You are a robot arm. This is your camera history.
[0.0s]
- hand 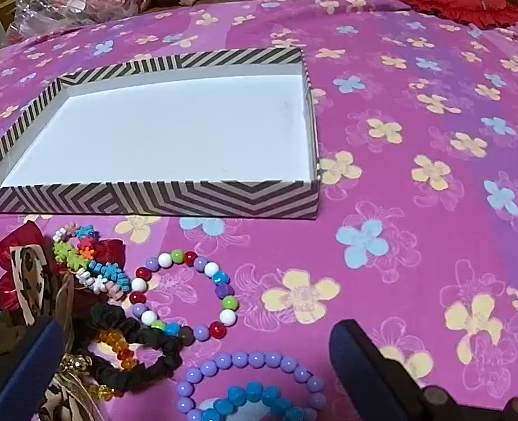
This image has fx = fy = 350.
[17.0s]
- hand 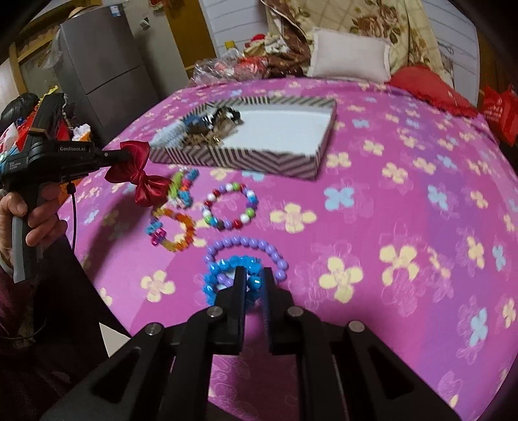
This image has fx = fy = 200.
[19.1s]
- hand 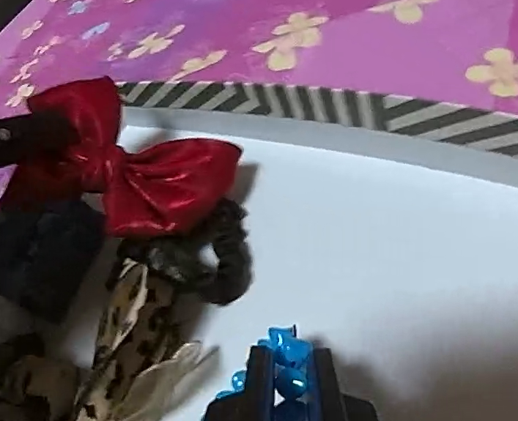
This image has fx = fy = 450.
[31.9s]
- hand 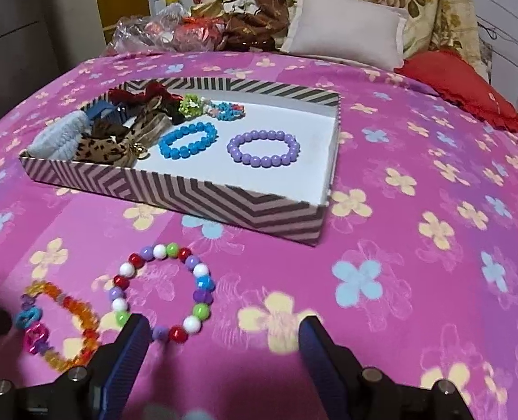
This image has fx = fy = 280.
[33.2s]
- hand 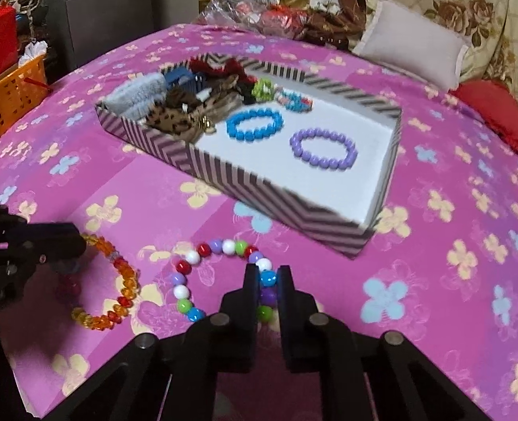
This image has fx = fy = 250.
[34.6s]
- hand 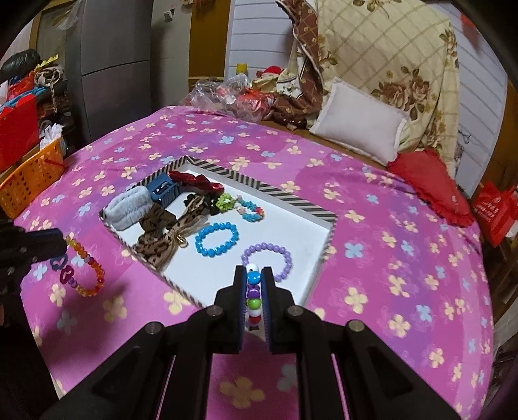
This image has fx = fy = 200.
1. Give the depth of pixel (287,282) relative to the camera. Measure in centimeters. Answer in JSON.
{"estimate_cm": 24.9}
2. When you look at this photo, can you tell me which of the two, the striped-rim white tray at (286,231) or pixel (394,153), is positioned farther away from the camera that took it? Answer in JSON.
{"estimate": "pixel (394,153)"}
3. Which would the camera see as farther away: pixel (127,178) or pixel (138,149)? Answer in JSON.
{"estimate": "pixel (138,149)"}
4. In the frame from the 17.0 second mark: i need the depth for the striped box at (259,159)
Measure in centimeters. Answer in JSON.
{"estimate_cm": 23.5}
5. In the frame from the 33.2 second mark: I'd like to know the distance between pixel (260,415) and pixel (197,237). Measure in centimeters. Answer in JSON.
{"estimate_cm": 12.5}
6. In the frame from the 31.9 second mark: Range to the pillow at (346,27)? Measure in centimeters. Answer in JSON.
{"estimate_cm": 73.5}
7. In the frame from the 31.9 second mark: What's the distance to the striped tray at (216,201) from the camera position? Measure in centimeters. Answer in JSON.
{"estimate_cm": 18.0}
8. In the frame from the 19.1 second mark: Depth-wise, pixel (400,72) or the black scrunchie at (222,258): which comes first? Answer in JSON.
{"estimate": "black scrunchie at (222,258)"}
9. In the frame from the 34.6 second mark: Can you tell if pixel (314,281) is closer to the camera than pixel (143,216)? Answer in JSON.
{"estimate": true}
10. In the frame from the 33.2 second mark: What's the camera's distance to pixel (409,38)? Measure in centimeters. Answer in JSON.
{"estimate_cm": 57.9}
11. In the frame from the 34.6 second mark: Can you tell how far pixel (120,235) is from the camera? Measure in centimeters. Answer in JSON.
{"estimate_cm": 27.3}
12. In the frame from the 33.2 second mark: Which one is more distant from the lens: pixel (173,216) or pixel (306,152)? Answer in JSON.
{"estimate": "pixel (306,152)"}
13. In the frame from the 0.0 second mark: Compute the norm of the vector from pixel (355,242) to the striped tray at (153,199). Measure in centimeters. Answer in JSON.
{"estimate_cm": 14.5}
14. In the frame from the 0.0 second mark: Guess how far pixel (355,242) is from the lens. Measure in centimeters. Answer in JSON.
{"estimate_cm": 23.0}
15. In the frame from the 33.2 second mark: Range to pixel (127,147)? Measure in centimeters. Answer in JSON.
{"estimate_cm": 23.6}
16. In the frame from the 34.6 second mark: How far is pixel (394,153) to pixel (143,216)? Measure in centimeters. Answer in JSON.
{"estimate_cm": 92.0}
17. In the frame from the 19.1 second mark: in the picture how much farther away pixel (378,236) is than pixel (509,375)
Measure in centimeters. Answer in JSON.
{"estimate_cm": 4.8}
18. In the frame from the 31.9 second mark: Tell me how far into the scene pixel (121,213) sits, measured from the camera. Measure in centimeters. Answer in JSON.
{"estimate_cm": 20.4}
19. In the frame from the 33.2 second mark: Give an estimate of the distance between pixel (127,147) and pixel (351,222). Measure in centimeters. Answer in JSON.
{"estimate_cm": 23.6}
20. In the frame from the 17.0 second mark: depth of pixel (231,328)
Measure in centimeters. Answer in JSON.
{"estimate_cm": 6.8}
